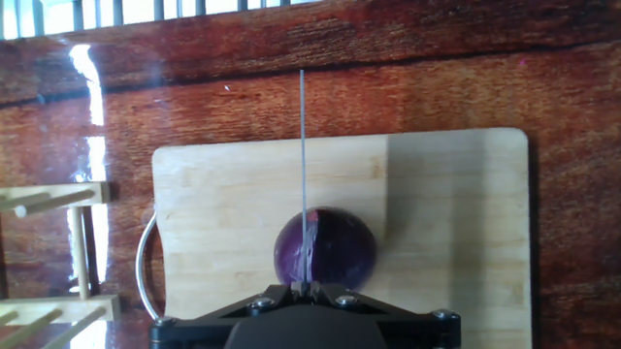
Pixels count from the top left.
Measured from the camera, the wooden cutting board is 38.8 centimetres away.
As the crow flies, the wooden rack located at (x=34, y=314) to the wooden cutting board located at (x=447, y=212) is 39.9 centimetres.
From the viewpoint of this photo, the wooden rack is 41.9 centimetres away.
